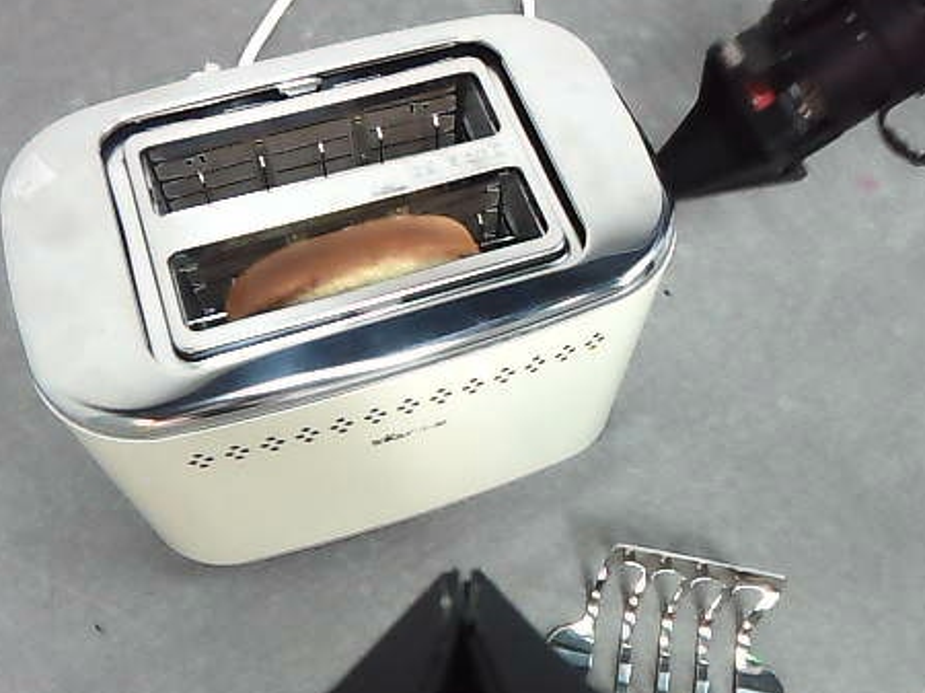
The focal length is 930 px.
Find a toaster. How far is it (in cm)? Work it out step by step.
Pixel: (325, 420)
Endpoints: (33, 378), (660, 185)
Span in pixels = √((660 - 33)² + (378 - 185)²) = 656 px
True span ≈ 24.0 cm
Depth = focal length × true span / span in pixels = 930 × 24.0 / 656 = 34.0 cm
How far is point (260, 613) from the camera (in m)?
0.469
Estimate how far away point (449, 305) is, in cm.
33.3
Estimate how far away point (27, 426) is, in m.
0.515
